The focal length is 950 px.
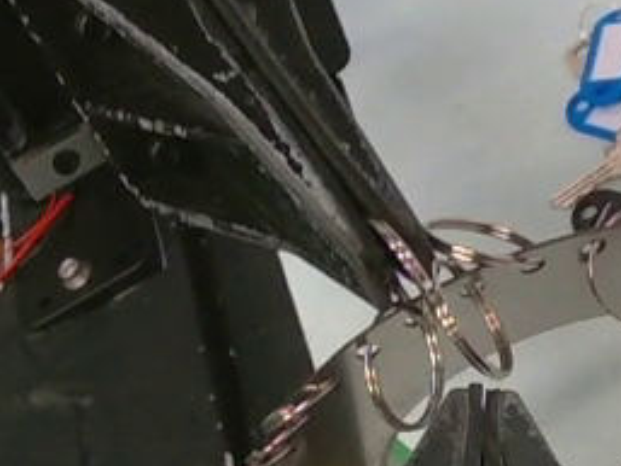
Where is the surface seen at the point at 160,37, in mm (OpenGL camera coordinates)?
(-24, 32, -165)

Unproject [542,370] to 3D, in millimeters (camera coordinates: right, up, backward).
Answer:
(80, -48, -318)

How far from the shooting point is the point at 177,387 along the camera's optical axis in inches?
15.43

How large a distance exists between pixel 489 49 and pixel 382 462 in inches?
10.88

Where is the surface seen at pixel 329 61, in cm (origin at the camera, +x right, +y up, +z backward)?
(0.5, 4.0, -22.8)

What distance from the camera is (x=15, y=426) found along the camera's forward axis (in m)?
0.424

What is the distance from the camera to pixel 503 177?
371mm

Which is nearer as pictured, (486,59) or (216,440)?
(216,440)

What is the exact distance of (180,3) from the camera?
0.542ft

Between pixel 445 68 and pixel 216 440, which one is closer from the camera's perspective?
pixel 216 440

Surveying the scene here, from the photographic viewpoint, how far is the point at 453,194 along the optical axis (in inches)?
14.96

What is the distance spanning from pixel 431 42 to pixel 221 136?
26.8 cm

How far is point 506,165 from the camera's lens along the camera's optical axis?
37.4 cm

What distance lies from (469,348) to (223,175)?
0.068 meters

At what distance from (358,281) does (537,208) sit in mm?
210

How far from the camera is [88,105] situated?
20.3 cm

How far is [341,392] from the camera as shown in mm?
171

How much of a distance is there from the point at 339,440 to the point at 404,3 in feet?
1.042

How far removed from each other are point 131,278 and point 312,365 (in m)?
0.103

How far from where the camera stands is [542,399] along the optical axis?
313 mm
